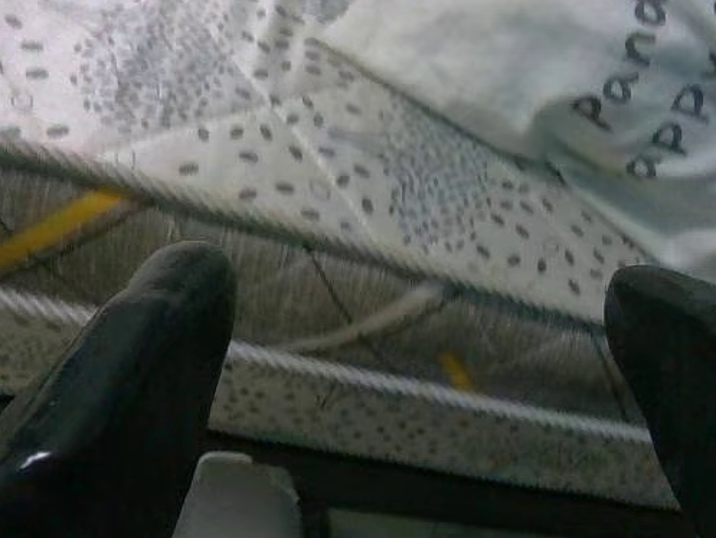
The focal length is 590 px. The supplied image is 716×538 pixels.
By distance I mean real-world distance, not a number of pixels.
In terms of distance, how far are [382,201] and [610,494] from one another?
1.064 ft

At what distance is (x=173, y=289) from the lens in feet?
0.26

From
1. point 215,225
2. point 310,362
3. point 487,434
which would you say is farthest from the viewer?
point 487,434

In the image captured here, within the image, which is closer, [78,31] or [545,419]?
[78,31]

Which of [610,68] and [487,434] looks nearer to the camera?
[610,68]

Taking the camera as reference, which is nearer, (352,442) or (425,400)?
(425,400)

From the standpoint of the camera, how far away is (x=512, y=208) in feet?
1.00

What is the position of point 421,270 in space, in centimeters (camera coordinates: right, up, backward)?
(2.9, -0.1, -26.6)

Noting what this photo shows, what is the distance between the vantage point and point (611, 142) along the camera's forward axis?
29.3cm

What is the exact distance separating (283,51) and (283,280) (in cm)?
13.2

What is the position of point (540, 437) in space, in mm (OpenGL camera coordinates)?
(111, -102, -352)

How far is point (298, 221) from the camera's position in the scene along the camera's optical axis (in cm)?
25.6

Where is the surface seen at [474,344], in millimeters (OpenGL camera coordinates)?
(57, -36, -283)

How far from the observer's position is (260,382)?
1.060ft

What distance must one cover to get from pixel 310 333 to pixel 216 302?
0.621 ft

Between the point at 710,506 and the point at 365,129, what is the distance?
25.2cm

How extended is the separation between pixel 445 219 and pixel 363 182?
1.74 inches

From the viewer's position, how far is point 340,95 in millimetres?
306

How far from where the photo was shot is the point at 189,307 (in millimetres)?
78

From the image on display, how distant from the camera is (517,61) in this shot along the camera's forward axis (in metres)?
0.29

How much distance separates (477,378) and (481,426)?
0.188 feet

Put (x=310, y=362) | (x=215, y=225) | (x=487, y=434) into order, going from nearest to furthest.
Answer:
(x=215, y=225), (x=310, y=362), (x=487, y=434)

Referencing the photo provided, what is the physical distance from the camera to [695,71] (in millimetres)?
266
